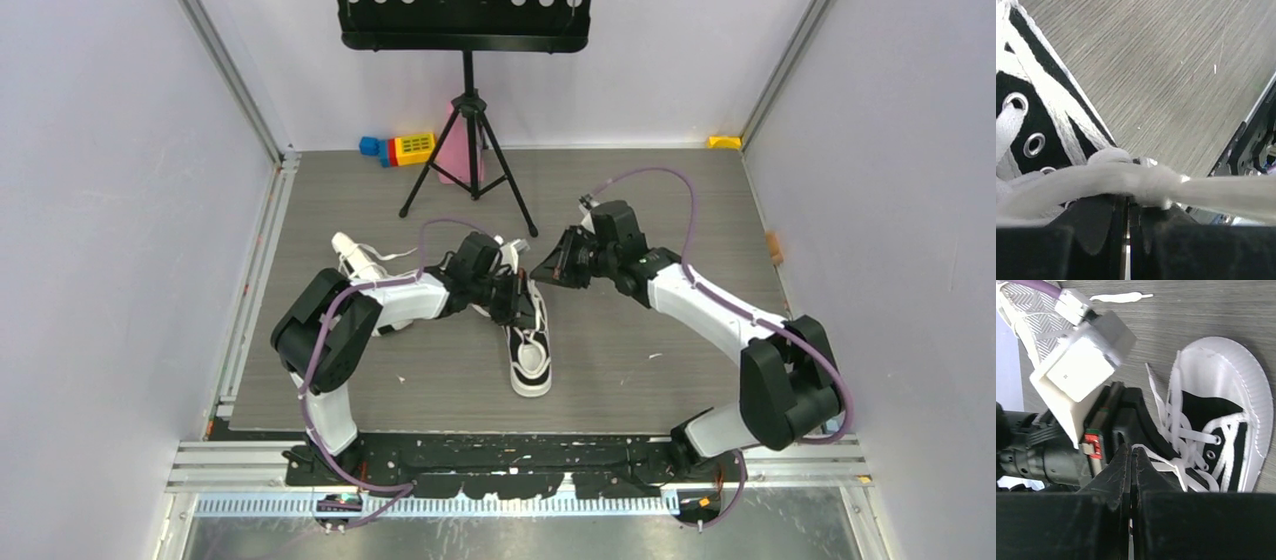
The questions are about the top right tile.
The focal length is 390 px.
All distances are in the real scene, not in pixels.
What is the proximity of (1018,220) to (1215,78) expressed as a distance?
9.31 inches

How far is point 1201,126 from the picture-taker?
0.321 metres

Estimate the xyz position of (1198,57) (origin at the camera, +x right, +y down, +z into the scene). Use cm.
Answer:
(4.6, -6.1, 28.1)

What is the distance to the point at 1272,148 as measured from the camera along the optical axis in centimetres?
45.2

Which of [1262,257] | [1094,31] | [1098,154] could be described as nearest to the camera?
[1262,257]

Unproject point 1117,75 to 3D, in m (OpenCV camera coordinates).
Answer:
(-0.010, -0.036, 0.213)

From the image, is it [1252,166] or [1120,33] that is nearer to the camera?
[1120,33]

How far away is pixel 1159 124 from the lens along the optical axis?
0.266 metres

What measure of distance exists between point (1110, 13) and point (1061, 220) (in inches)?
5.34

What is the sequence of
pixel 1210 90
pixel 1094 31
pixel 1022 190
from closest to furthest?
pixel 1022 190
pixel 1094 31
pixel 1210 90

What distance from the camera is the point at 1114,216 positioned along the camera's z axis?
0.289ft

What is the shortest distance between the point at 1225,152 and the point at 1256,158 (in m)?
0.062

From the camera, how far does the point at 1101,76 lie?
0.204 m

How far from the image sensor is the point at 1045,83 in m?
0.119

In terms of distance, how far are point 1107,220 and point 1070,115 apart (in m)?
0.054

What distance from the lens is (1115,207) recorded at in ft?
0.310

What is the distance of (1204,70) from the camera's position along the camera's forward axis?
294mm

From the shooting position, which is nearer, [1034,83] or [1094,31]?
[1034,83]

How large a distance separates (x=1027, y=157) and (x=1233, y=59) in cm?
25.1

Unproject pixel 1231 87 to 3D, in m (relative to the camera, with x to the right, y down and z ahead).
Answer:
(0.086, -0.048, 0.346)

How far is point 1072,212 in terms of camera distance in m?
0.091

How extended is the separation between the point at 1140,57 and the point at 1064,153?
110mm

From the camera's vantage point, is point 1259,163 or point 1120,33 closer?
point 1120,33
